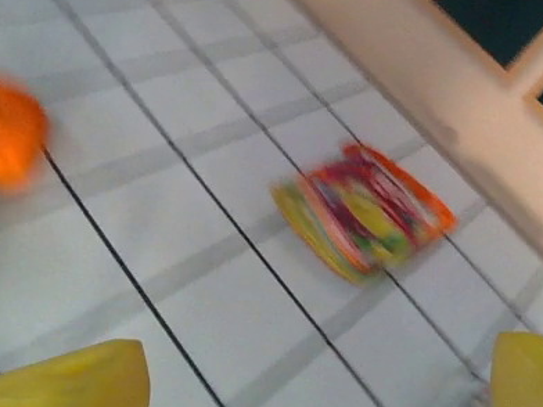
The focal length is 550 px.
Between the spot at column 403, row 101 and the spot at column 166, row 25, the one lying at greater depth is the spot at column 403, row 101.
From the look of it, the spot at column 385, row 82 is 67 cm from the camera.
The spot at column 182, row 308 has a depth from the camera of 40 cm.
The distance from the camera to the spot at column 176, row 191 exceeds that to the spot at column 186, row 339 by 7 cm.
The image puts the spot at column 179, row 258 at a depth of 42 cm.
